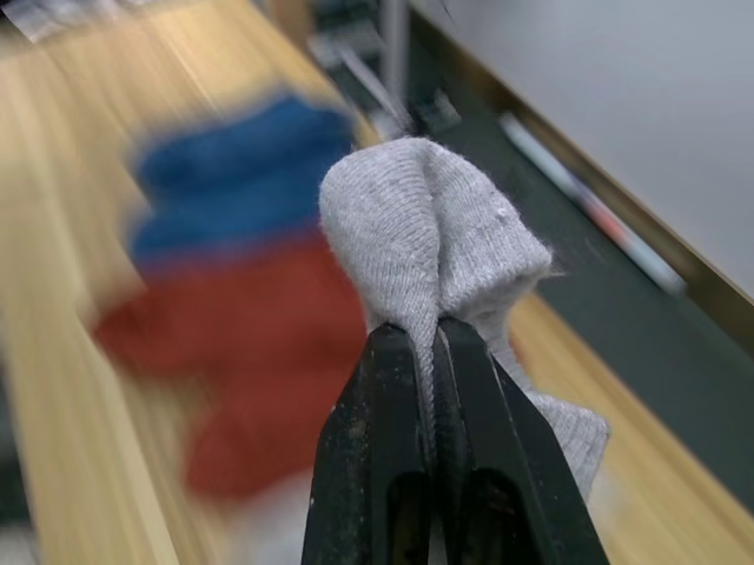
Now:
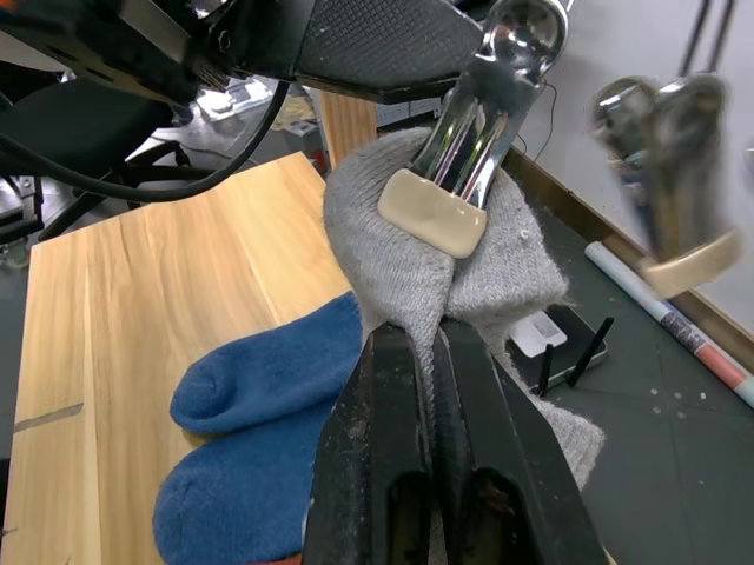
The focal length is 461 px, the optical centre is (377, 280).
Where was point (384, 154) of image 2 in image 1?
moved
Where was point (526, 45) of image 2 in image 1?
moved
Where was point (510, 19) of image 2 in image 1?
out of view
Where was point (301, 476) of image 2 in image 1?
[241, 180]
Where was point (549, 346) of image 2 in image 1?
hidden
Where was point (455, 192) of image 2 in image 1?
moved
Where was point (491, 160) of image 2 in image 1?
moved
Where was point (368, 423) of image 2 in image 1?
on the gripper
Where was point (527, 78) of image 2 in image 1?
moved
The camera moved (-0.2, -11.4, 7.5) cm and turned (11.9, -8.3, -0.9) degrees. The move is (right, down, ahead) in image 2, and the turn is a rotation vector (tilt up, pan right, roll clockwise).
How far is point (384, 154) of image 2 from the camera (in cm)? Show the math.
In image 1: it moved, so can't triangulate
Depth ≈ 10.0 cm
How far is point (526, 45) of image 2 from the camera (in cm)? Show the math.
In image 1: it moved, so can't triangulate
Depth ≈ 9.0 cm
